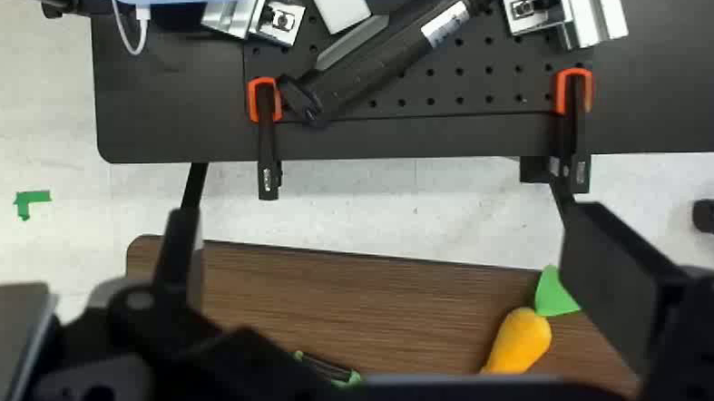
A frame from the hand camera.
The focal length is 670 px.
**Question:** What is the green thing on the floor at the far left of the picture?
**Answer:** It looks like a piece of green tape in an L shape.

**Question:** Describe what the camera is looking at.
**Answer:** The view looks down at a black table edge with orange and black clamps, a perforated plate and some metal parts on it. Below it is a brown wood-grain surface with a yellow-orange toy vegetable that has a green top. Dark, blurry equipment fills much of the foreground, and a pale floor shows between the two surfaces.

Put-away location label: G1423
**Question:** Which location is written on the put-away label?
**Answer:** G1423

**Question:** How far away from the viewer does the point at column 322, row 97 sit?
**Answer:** Looks like 56.2cm.

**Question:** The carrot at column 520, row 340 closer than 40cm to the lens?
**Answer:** No

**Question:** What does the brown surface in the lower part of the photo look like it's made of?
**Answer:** Wood or wood-look laminate

